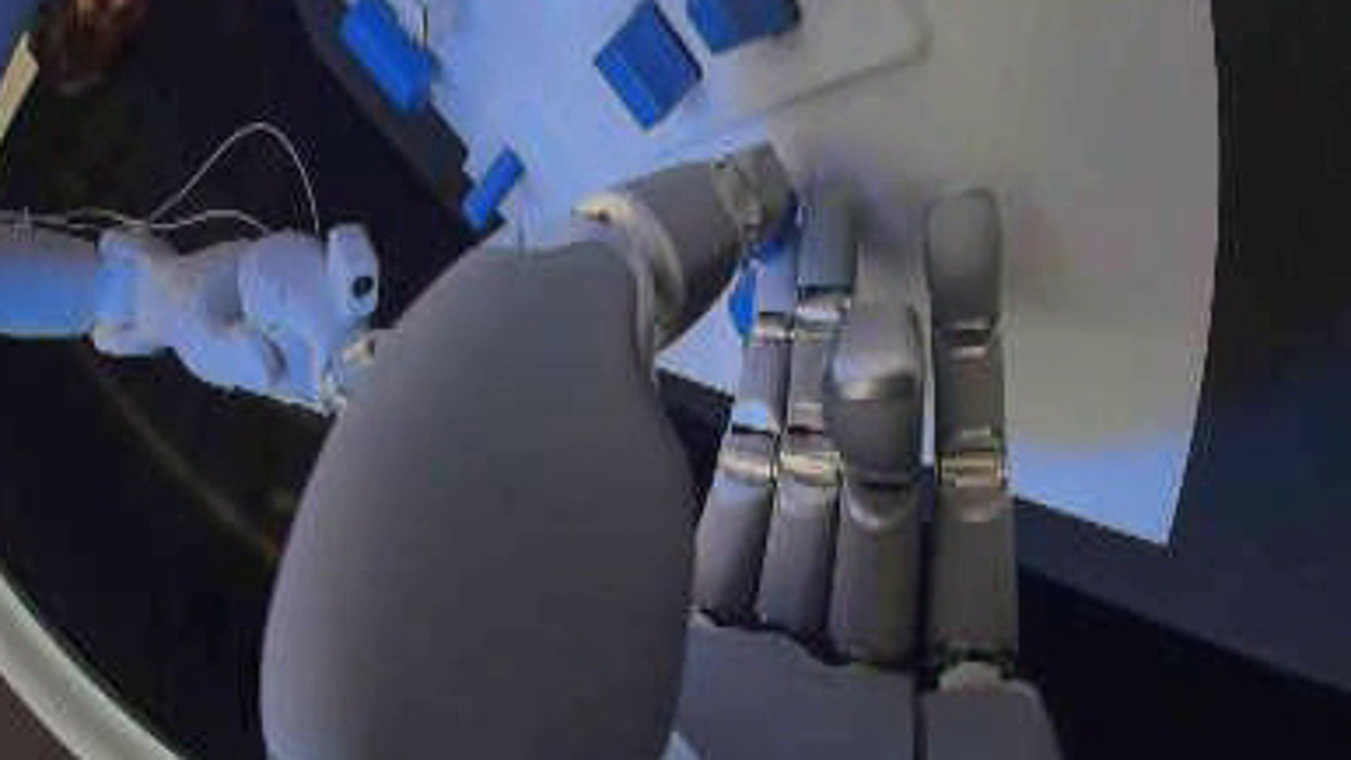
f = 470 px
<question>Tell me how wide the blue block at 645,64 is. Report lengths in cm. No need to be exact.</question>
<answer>About 2 centimetres.</answer>
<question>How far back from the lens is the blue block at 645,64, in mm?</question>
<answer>About 105 millimetres.</answer>
